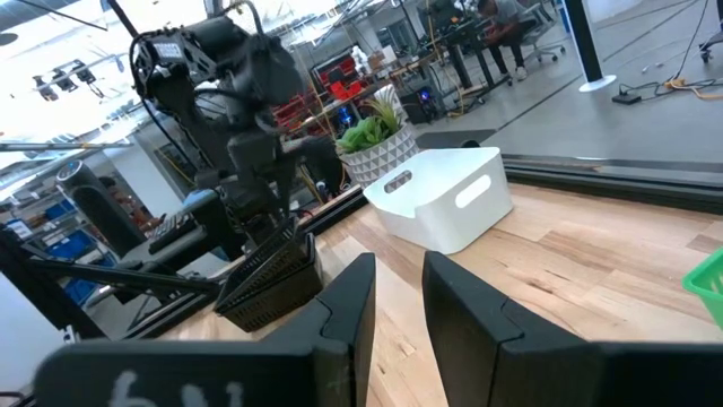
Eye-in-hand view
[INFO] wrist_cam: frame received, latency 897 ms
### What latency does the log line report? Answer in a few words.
897 ms

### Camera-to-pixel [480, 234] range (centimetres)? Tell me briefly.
Roughly 47.0 centimetres.

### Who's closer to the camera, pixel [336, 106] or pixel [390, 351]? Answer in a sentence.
I'd say pixel [390, 351].

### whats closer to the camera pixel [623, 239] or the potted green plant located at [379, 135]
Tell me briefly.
Should be pixel [623, 239].

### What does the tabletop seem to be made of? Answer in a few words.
Light-coloured wood

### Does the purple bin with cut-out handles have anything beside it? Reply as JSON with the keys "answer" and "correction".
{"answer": "Yes, a plant with green leaves is beside it", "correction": "The bin with cut-out handles is white, not purple"}

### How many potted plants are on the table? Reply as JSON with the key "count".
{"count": 1}

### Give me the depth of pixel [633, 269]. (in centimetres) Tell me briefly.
Maybe 30.8 centimetres.

